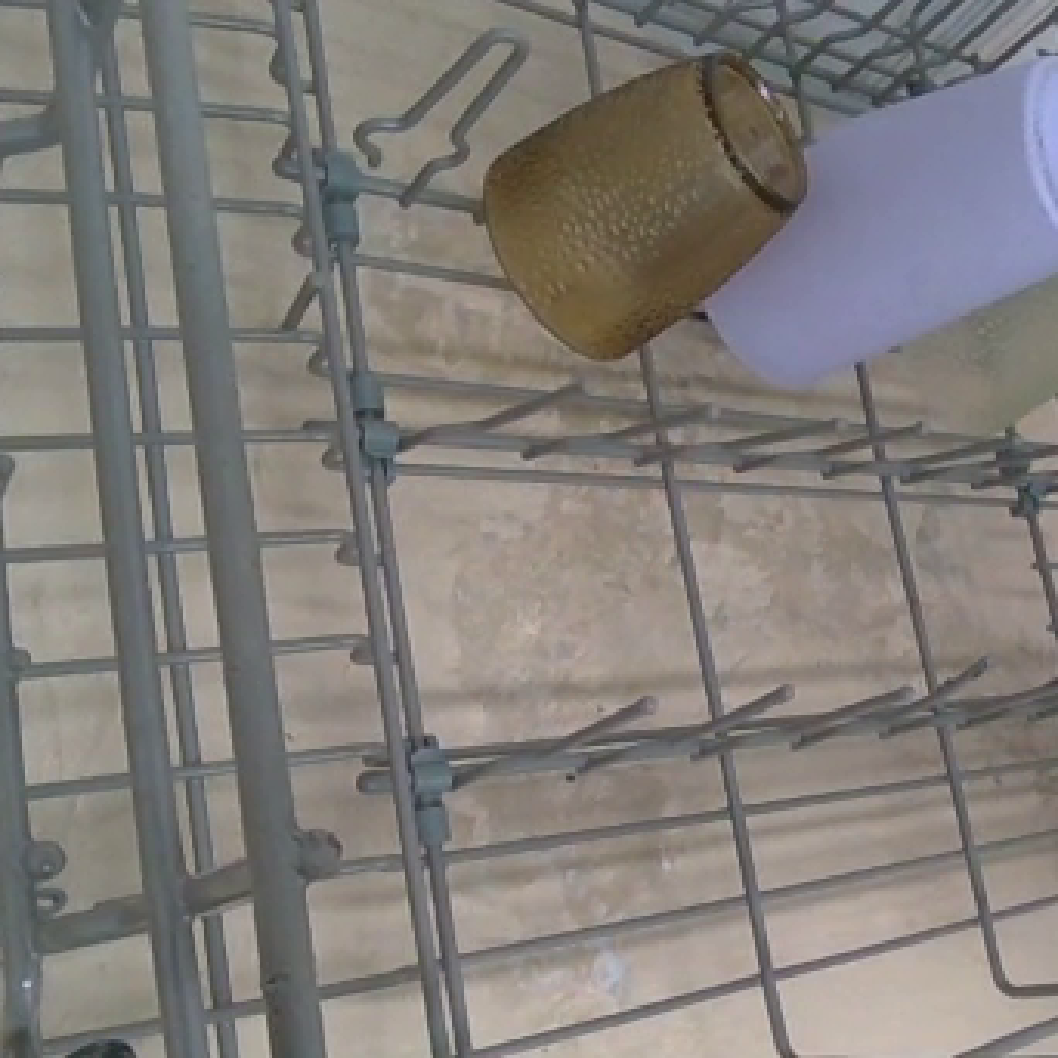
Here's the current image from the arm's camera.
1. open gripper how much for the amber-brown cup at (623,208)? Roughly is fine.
0.07 m
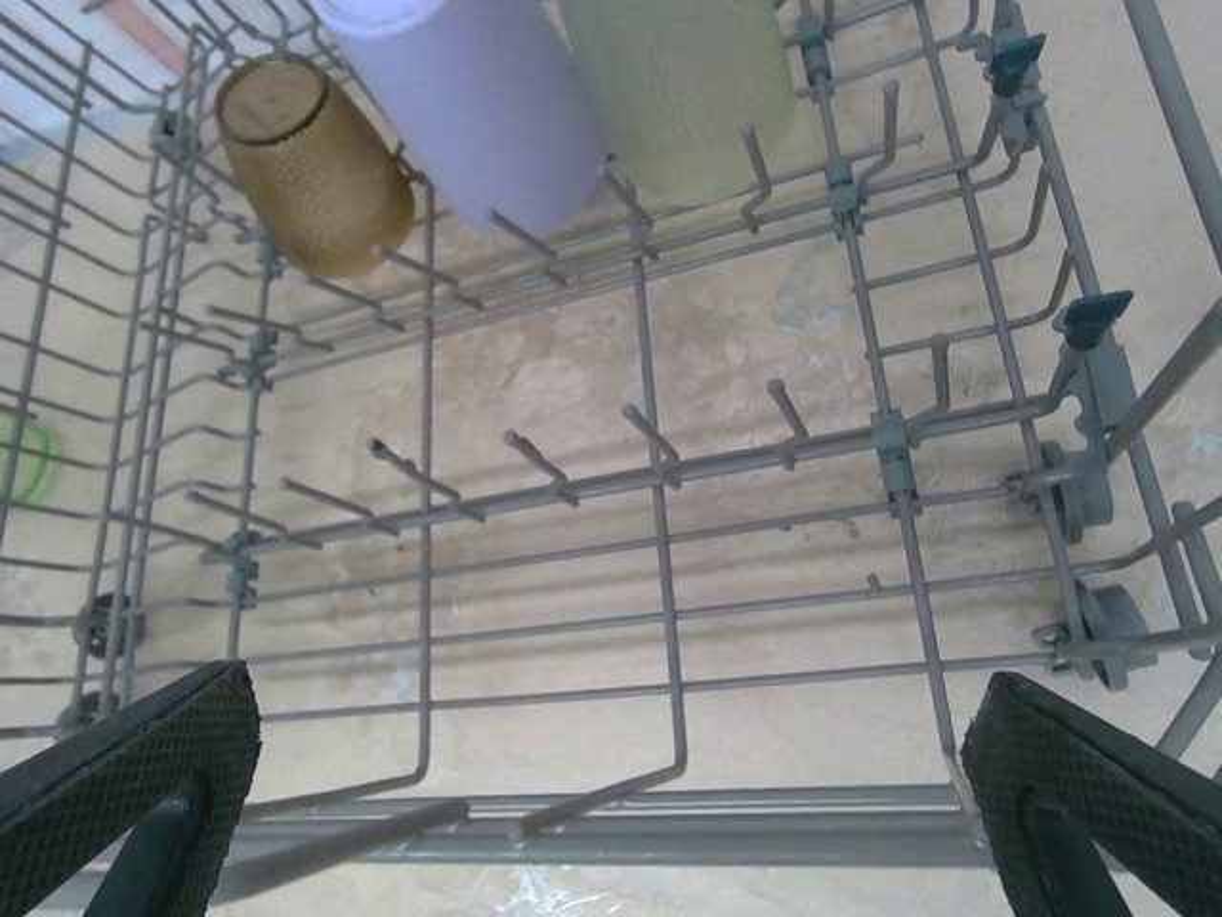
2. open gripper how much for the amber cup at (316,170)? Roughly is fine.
0.06 m
